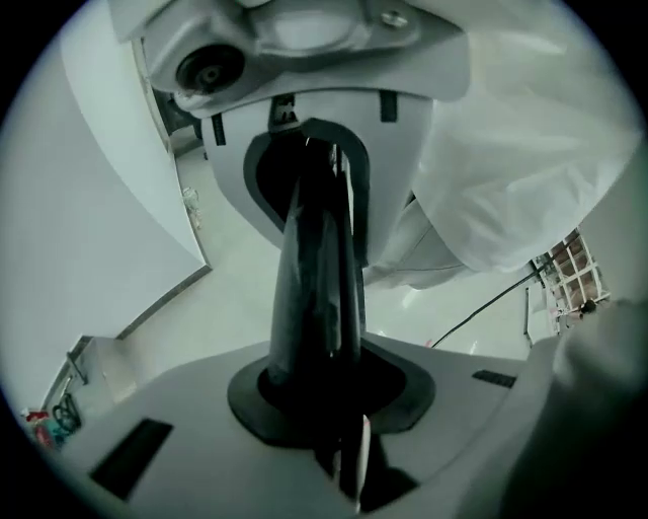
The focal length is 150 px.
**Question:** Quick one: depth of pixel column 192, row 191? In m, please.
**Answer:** 1.039m

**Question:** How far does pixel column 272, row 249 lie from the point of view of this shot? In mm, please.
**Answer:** 1105mm

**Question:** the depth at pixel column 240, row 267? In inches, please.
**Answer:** 39.7in

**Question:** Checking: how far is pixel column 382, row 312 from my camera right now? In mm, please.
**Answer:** 1025mm

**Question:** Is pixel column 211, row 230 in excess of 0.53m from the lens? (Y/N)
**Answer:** Y

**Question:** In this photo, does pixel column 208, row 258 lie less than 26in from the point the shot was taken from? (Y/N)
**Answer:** N

